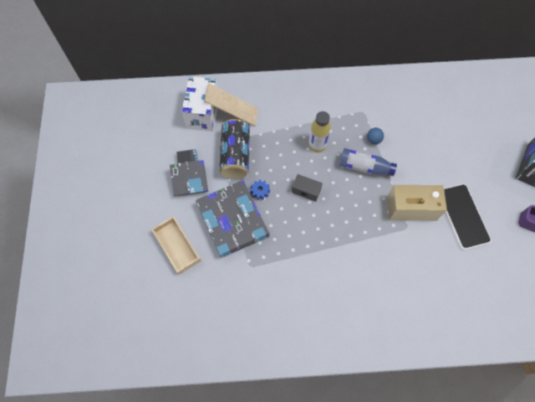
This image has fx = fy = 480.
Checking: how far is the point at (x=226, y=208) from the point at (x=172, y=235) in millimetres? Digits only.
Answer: 131
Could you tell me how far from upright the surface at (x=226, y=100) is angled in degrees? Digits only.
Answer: 52
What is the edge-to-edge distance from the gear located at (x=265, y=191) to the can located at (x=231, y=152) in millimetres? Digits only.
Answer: 21
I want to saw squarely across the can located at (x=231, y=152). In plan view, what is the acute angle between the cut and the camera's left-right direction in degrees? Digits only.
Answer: 1
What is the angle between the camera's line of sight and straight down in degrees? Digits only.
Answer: 22
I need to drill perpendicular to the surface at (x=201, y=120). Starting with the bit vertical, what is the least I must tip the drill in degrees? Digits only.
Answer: 90
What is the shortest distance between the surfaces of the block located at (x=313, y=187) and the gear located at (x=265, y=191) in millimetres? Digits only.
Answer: 48
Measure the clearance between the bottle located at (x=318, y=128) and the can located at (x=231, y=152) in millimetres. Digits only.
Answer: 138
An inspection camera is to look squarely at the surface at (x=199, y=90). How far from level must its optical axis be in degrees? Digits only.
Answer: 90
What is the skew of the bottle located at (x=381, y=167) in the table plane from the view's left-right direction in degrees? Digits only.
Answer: 16
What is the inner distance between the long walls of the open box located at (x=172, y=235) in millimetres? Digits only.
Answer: 48
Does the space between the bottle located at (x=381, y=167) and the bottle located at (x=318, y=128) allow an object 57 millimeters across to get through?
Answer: Nope.
